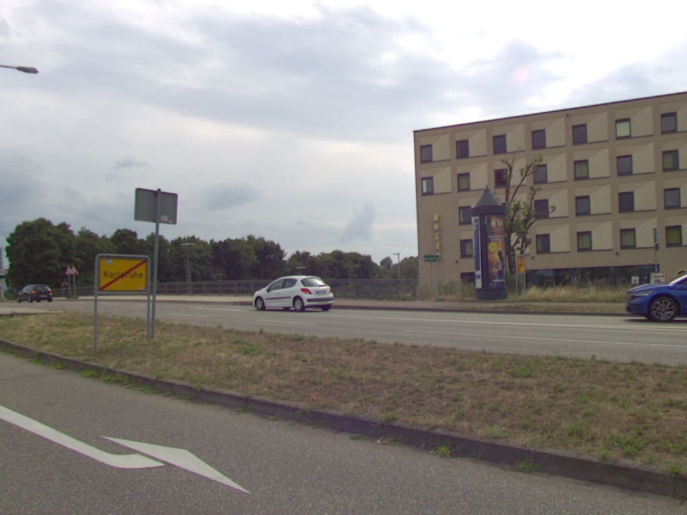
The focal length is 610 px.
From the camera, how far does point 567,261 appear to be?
47.5 meters

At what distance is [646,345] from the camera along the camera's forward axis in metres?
10.5

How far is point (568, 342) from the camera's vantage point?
1139 cm

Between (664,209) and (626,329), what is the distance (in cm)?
3515

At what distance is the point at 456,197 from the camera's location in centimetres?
5142

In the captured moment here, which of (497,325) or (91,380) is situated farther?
(497,325)

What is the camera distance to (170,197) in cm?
1199

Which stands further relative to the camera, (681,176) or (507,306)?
(681,176)

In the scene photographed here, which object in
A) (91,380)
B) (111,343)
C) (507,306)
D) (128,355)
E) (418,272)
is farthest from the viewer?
(418,272)

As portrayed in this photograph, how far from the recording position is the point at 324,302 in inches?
935

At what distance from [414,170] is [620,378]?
4747cm

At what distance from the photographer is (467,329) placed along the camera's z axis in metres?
15.3

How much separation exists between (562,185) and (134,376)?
4460cm

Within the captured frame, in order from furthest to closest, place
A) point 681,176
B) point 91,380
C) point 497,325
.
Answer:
point 681,176 > point 497,325 > point 91,380

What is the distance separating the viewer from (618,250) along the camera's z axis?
151 feet

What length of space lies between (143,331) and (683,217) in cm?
4281

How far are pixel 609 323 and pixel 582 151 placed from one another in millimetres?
33423

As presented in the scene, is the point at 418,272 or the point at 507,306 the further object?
the point at 418,272

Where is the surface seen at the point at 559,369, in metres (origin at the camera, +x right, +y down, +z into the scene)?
(2.54, 1.28, 7.02)

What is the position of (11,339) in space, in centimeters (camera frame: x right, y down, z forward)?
(-762, 185, 1401)

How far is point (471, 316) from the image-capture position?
21.1m

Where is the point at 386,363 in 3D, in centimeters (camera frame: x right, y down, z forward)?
(59, 139, 816)

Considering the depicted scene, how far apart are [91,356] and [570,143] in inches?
1752
